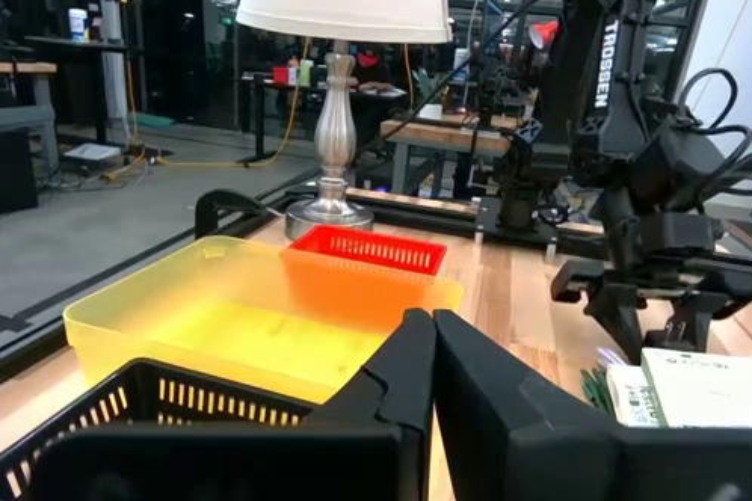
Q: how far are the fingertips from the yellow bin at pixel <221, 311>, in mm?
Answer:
404 millimeters
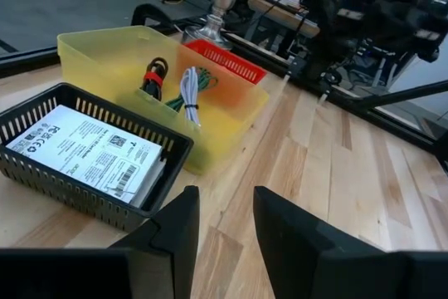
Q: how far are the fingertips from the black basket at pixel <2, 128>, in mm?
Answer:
215 millimeters
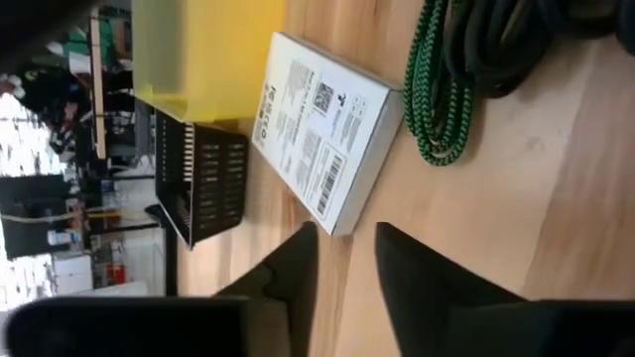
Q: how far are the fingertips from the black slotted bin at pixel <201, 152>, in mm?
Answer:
184 millimeters
